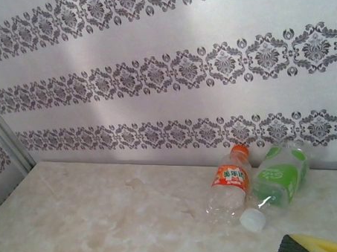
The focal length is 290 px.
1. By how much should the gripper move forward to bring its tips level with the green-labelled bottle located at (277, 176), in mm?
about 291 mm
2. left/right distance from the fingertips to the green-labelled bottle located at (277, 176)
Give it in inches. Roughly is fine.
8 in to the right
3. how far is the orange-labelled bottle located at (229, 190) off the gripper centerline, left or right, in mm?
145 mm to the right
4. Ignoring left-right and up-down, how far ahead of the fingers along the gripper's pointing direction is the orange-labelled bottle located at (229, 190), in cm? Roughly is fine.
about 30 cm
